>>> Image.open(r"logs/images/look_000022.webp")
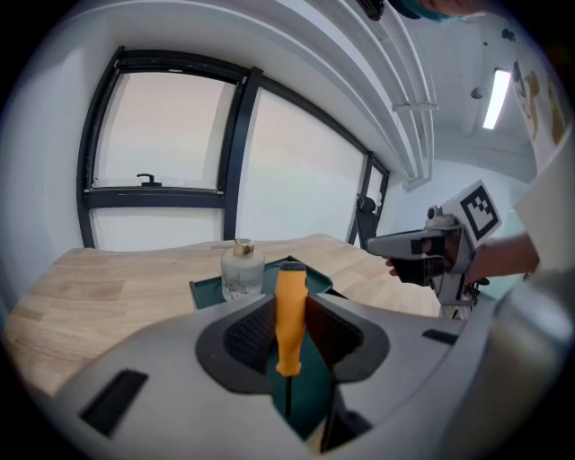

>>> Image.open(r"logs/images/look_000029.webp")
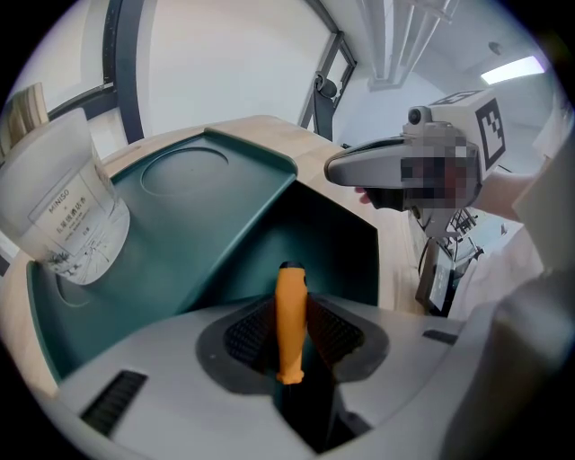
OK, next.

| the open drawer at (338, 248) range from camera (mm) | 175 |
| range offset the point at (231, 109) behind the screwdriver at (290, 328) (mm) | 553 |
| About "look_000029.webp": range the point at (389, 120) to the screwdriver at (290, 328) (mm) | 2963 |
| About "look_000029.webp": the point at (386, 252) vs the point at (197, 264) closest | point at (197, 264) |
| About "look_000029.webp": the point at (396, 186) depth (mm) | 90 |
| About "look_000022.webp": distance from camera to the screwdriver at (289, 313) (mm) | 101 |
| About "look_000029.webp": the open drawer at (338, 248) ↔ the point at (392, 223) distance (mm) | 192 |
